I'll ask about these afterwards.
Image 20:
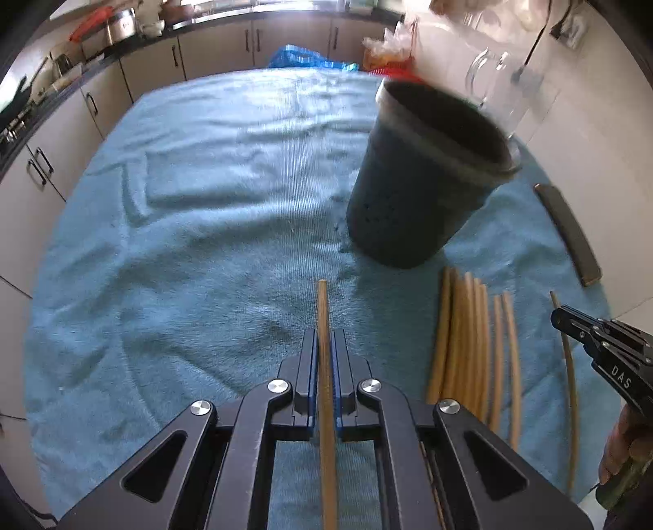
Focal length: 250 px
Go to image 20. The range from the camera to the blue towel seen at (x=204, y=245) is 16.1 centimeters.
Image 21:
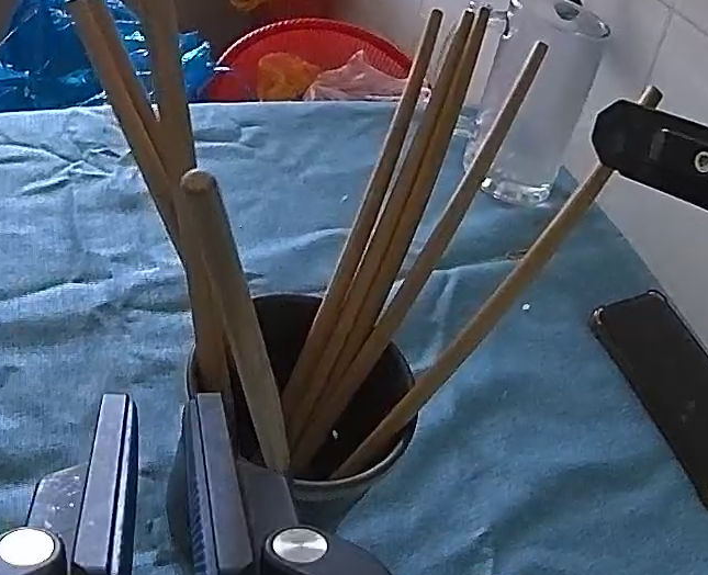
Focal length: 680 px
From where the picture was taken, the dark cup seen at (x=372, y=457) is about 22.8 centimeters away.
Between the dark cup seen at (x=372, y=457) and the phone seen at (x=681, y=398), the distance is 28.3 centimeters.
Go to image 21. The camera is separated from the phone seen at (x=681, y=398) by 41.1 centimeters.
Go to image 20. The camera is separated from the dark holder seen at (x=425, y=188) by 10.3 centimeters.
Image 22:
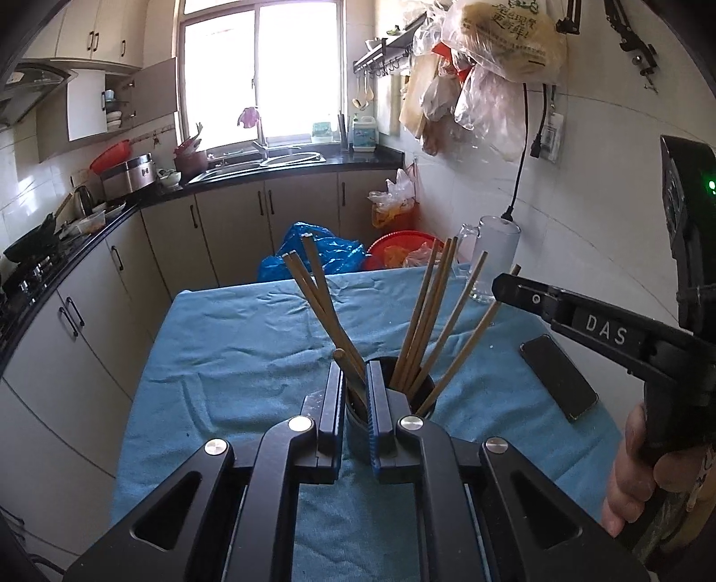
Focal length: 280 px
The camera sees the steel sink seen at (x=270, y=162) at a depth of 137.5 centimeters.
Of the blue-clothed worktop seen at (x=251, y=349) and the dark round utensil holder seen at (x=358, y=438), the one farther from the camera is the blue-clothed worktop.
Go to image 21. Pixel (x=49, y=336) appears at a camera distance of 33.4 centimeters.
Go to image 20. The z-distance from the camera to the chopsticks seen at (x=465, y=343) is 14.5 centimeters.
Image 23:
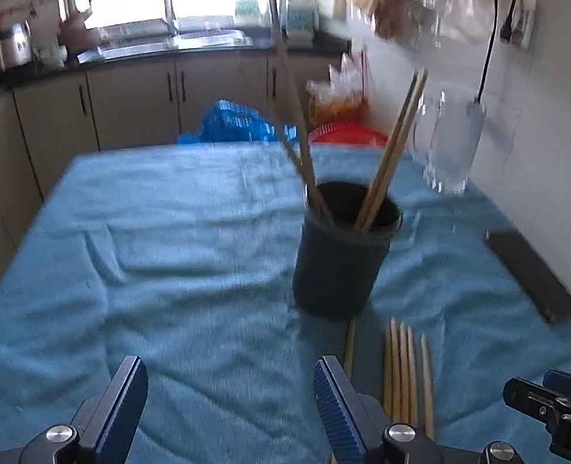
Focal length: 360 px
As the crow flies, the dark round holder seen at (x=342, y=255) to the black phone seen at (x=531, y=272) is 31.8 centimeters.
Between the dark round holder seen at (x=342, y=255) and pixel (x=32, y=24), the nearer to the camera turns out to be the dark round holder seen at (x=342, y=255).
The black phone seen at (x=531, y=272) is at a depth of 39.8 centimeters.
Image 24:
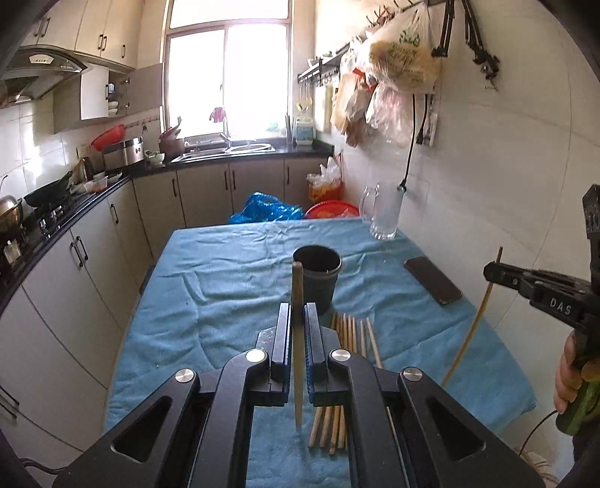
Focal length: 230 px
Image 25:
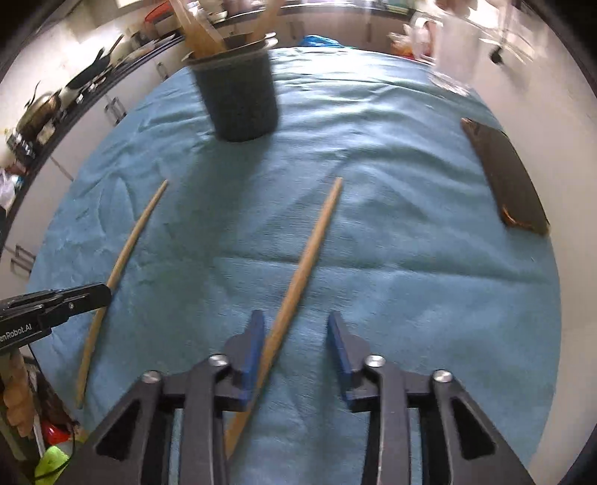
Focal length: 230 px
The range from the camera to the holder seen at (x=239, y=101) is 16.4 centimeters.
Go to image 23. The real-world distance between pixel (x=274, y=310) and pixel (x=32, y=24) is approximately 207.0 centimeters.
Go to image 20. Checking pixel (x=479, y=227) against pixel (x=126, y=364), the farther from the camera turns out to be pixel (x=479, y=227).
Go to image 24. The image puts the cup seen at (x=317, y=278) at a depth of 35.0 centimeters.
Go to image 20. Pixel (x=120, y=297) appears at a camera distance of 13.6 centimeters.
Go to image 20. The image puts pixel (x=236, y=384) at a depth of 12.5 centimeters.
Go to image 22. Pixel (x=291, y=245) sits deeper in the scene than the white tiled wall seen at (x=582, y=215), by 49.7 centimeters.
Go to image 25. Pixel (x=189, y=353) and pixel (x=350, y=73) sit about 40.4 centimeters from each other.
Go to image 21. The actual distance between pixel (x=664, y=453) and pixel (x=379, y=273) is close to 26.0 centimeters.
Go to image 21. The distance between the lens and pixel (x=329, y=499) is 21.6 centimeters.
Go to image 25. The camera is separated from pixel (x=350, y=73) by 26.2 centimeters.
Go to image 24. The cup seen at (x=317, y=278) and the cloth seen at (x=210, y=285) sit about 23.7 centimeters from each other.
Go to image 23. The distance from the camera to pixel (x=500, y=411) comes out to 24.6 centimeters.
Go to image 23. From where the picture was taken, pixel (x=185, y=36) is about 153.2 centimeters away.
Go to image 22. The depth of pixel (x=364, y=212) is 142.1 centimeters.
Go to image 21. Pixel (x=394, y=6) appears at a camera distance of 106.2 centimeters.
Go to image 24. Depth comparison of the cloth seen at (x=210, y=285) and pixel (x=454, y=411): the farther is the cloth seen at (x=210, y=285).
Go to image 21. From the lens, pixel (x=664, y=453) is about 38.6 centimeters away.
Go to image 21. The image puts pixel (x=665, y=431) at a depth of 39.3 centimeters.
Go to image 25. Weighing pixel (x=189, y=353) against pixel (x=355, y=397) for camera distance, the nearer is pixel (x=355, y=397).
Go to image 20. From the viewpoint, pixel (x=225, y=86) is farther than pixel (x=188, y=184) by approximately 9.7 centimeters.
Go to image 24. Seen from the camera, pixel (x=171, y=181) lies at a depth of 135.3 centimeters.
